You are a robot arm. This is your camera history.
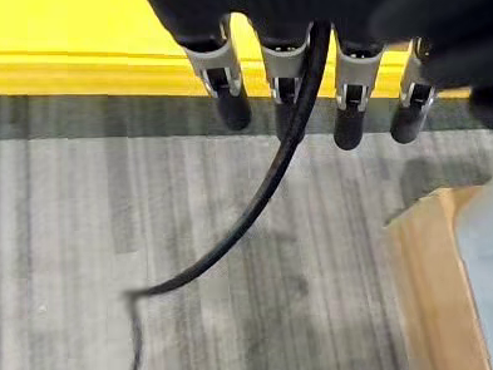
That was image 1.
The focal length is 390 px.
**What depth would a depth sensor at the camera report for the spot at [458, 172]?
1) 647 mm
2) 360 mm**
1

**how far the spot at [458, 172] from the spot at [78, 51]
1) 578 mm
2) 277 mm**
1

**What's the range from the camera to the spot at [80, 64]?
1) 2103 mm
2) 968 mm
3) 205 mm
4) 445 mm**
4

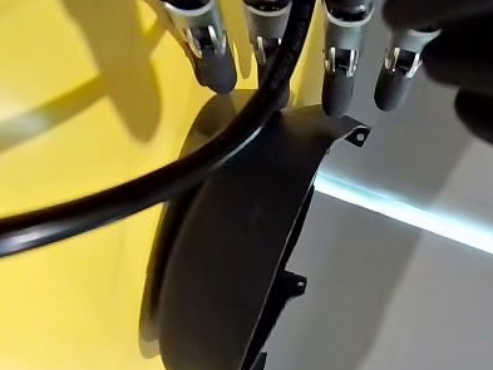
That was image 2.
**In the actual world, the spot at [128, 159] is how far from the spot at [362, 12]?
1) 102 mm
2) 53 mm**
1

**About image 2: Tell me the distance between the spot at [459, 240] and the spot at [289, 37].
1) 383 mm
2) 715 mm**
2

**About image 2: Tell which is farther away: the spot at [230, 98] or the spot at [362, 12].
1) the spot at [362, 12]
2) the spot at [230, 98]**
2

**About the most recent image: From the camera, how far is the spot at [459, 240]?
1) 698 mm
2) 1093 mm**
1

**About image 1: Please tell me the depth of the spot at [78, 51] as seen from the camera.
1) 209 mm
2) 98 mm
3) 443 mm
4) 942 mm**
3

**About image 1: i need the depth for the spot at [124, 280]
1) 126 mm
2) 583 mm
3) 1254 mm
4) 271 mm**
2

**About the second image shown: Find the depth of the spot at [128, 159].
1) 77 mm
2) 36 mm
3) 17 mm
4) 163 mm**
4

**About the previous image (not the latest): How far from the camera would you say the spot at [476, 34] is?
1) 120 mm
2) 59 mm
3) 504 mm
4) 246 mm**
2

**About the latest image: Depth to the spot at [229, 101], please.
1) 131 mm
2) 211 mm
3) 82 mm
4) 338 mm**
2

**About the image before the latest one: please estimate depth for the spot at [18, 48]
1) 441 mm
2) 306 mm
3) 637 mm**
1

